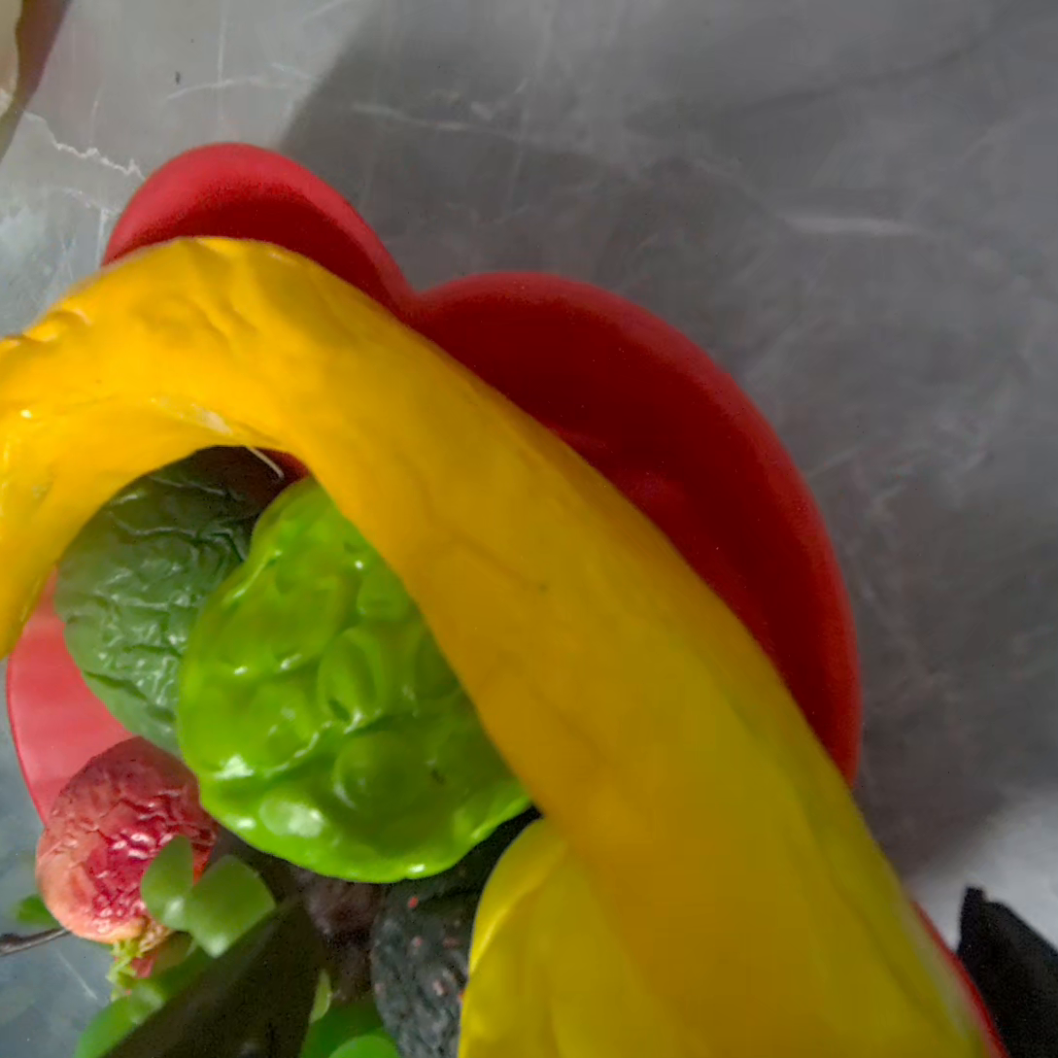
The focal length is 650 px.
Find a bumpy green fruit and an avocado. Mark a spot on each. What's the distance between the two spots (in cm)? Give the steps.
Bumpy green fruit: at (334, 707), depth ≈ 9.1 cm
Avocado: at (142, 576), depth ≈ 12.2 cm
Difference in the image plane ≈ 5.3 cm
Depth difference = 12.2 - 9.1 = 3.1 cm
Total distance = sqrt(difference in the image plane^2 + depth difference^2) = sqrt(5.3^2 + 3.1^2) = 6.1 cm
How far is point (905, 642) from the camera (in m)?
0.119
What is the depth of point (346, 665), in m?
0.091
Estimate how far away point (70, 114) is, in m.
0.189
